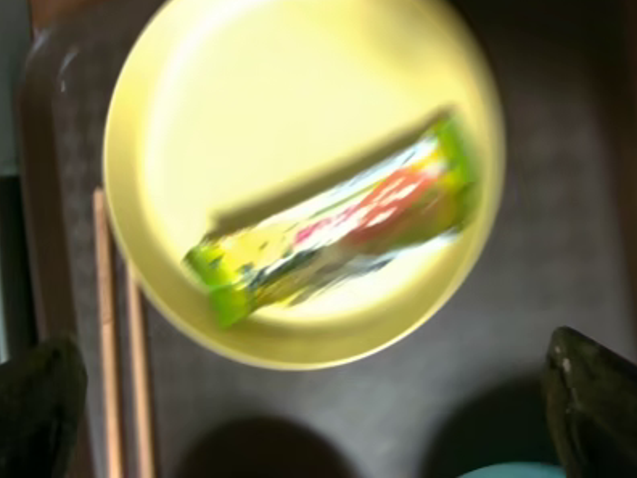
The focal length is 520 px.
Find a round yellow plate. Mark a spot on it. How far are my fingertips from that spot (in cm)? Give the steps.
Where the fingertips would meet: at (302, 378), depth: about 9.5 cm
Round yellow plate: at (303, 53), depth: about 23.8 cm
Forward = object depth - fingertip depth = 23.8 - 9.5 = 14.3 cm
Right of the fingertips: about 0.0 cm
Down from the fingertips: about -9.5 cm
Distance = sqrt(forward^2 + right^2 + down^2) = sqrt(14.3^2 + 0.0^2 + (-9.5)^2) = 17.2 cm
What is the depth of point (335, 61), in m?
0.23
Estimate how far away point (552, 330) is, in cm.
21.5
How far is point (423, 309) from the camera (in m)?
0.21
